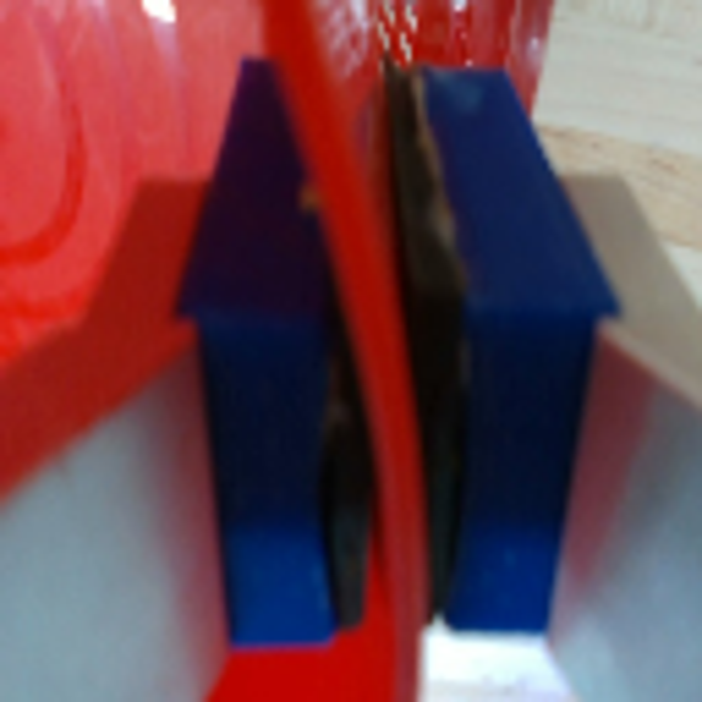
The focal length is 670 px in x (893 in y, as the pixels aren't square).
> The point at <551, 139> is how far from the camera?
about 29.9cm
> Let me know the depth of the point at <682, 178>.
about 31.2cm
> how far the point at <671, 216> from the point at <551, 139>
about 7.0cm
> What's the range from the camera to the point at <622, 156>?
about 30.5cm
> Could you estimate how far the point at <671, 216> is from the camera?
about 32.1cm
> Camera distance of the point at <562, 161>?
about 30.4cm
